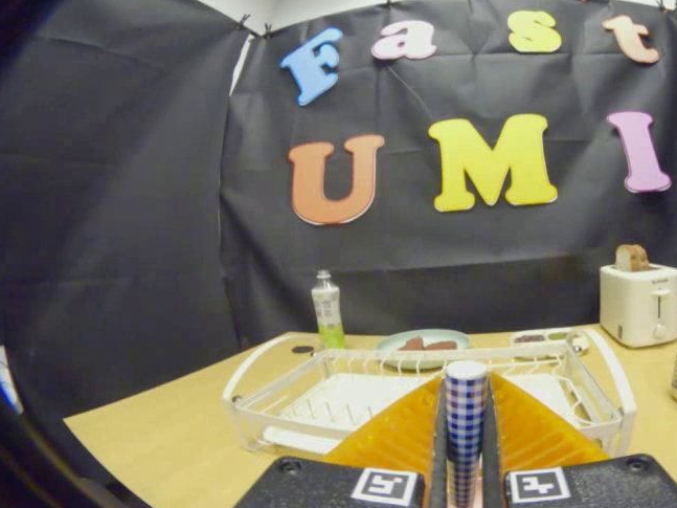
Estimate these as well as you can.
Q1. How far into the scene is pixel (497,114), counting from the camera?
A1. The distance from the camera to pixel (497,114) is 83.3 centimetres.

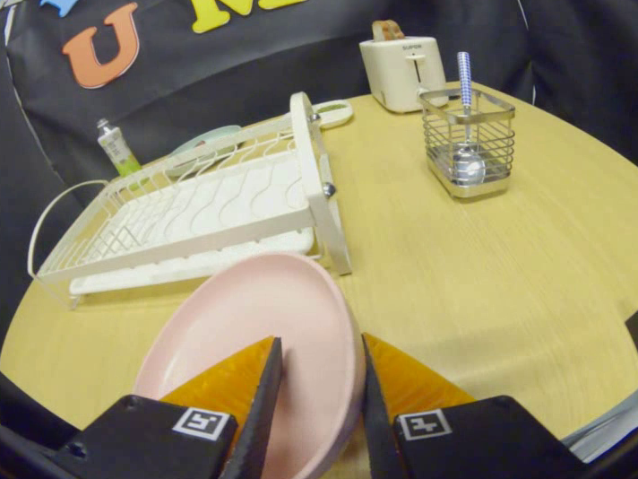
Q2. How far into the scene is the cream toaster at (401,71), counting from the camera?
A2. The distance from the camera to the cream toaster at (401,71) is 40.8 centimetres.

